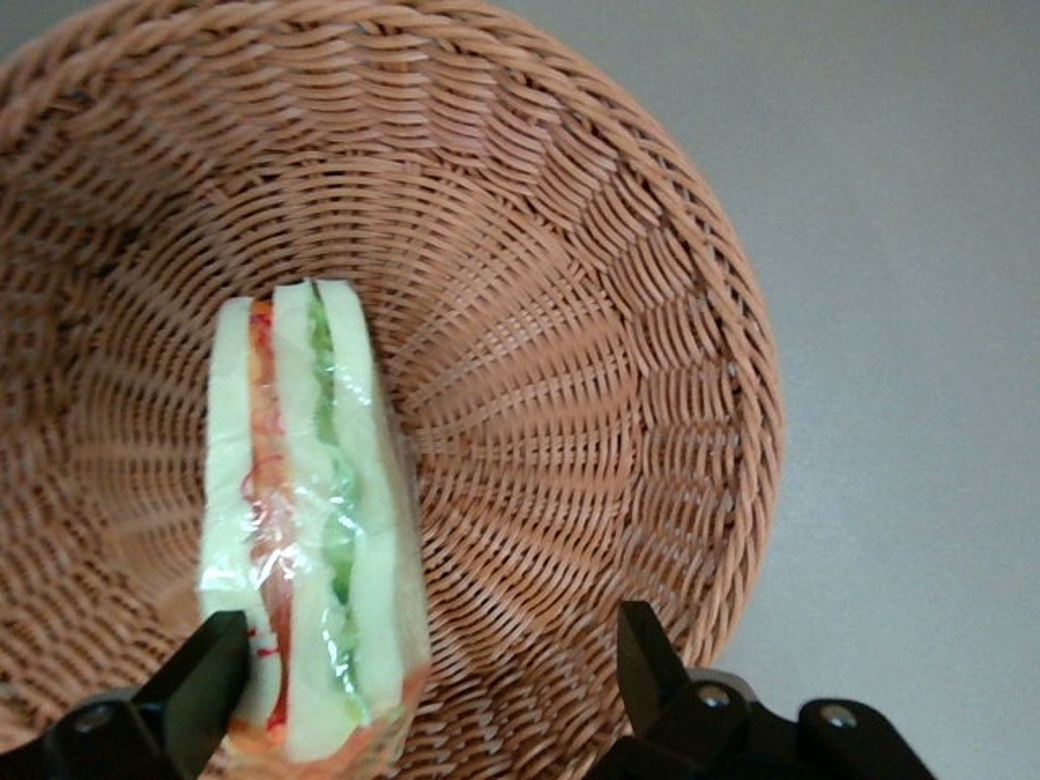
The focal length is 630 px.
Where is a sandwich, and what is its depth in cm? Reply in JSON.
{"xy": [307, 489], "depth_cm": 16.0}
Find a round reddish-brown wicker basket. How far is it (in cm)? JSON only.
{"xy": [567, 325], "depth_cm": 23.8}
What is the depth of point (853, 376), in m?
0.260
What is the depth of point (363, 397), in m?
0.184
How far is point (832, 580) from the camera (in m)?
0.275
